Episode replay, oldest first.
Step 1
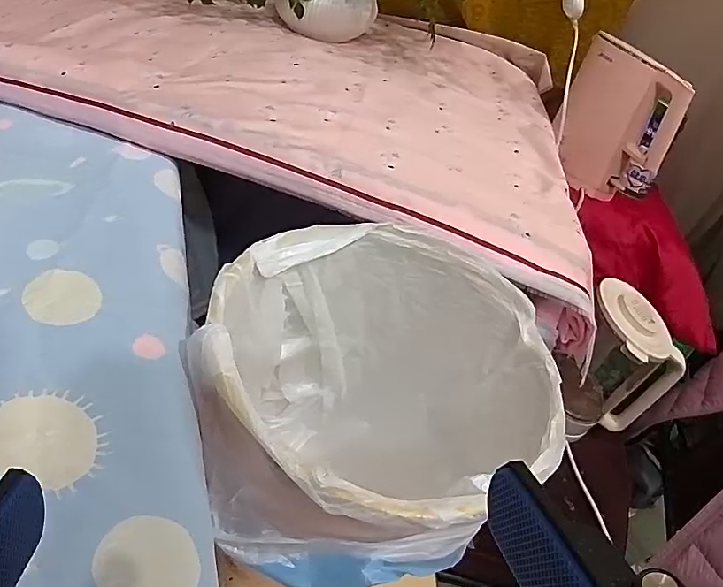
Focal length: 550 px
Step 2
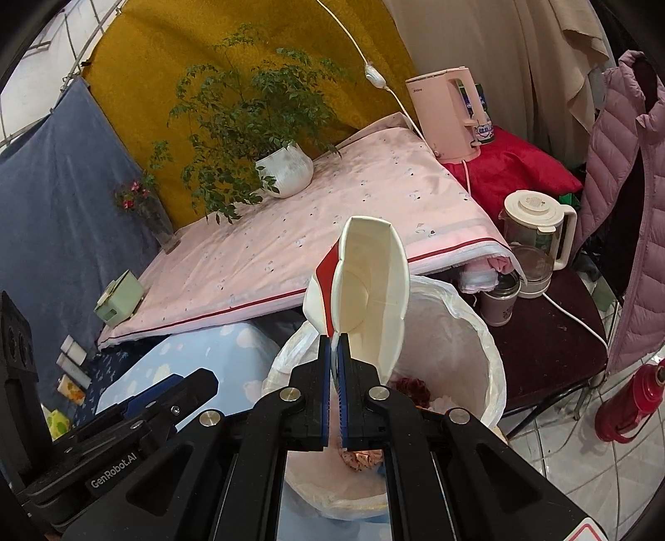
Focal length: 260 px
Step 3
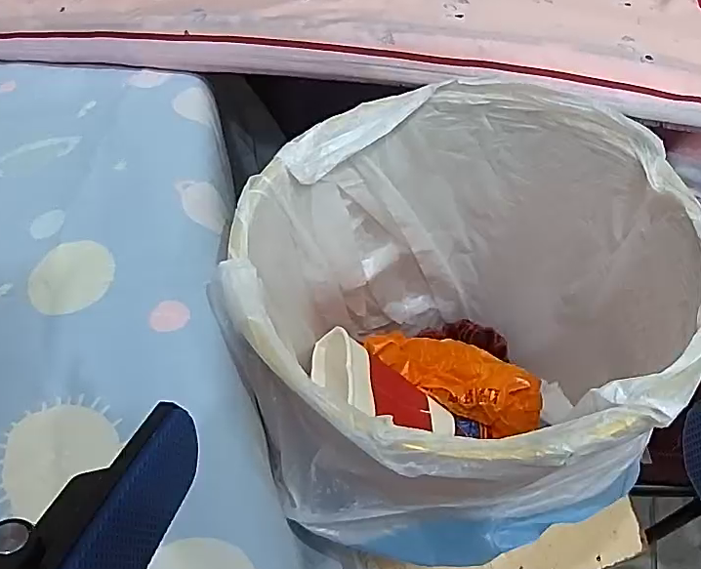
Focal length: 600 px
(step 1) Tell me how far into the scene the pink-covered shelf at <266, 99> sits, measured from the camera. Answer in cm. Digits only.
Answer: 54.1
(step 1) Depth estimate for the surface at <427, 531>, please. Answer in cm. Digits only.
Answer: 27.8
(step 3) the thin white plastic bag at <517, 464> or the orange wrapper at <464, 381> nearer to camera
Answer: thin white plastic bag
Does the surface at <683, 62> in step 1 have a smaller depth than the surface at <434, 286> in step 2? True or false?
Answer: false
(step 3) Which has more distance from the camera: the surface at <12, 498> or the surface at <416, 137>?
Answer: surface at <416, 137>
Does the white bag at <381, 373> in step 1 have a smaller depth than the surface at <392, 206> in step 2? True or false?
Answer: false
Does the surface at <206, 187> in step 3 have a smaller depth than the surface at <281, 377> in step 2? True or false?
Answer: false
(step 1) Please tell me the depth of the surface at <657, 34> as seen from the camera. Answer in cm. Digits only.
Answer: 79.9
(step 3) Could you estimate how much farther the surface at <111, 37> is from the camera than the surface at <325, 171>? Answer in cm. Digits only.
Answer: 8.9
